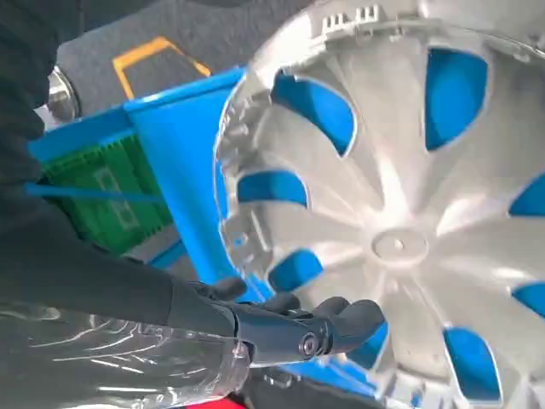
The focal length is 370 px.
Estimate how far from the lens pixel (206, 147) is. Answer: 0.433 m
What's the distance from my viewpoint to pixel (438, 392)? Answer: 0.354 m
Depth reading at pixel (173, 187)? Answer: 0.507 m
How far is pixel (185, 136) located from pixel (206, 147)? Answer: 0.032 m
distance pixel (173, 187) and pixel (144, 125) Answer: 0.088 m
